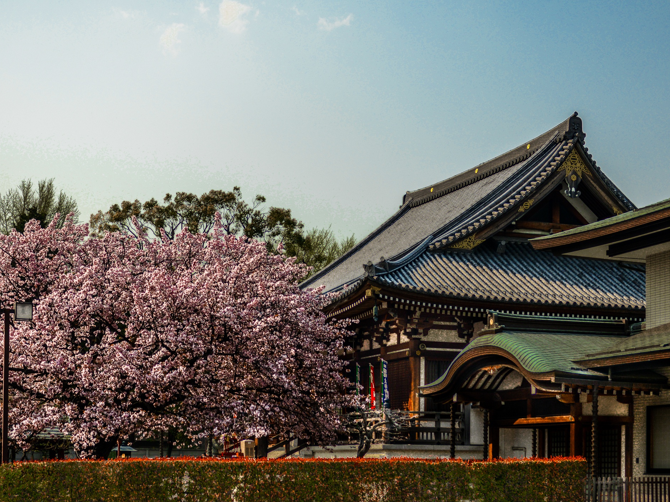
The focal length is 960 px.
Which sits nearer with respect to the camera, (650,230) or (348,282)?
(650,230)

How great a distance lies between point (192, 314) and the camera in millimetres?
24983

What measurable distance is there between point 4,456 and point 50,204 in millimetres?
47553

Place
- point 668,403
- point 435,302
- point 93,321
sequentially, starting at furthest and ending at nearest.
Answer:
point 435,302 → point 93,321 → point 668,403

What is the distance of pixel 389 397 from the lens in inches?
1351

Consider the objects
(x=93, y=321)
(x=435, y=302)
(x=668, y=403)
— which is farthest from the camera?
(x=435, y=302)

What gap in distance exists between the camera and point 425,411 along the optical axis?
3158 centimetres

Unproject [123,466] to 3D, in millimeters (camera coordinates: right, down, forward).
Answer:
(-4201, 4297, 18953)

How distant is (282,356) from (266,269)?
15.3 feet

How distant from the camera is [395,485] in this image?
803 inches

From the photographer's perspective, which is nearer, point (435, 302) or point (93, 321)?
point (93, 321)

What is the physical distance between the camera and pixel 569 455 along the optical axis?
25.8m

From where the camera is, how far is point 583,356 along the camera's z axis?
2233cm

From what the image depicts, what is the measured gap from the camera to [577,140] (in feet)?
122

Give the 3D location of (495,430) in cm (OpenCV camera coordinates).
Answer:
(469, 524, 2822)

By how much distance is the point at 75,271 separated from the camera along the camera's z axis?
92.0 ft

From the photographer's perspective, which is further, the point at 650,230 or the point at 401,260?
the point at 401,260

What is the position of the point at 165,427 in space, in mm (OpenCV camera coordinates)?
(-4439, 4639, 25045)

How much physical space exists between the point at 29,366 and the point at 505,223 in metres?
19.2

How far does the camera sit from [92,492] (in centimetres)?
1866

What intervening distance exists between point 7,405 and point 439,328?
15.5 m

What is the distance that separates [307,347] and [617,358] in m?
9.37

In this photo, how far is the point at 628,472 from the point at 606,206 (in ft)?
54.3
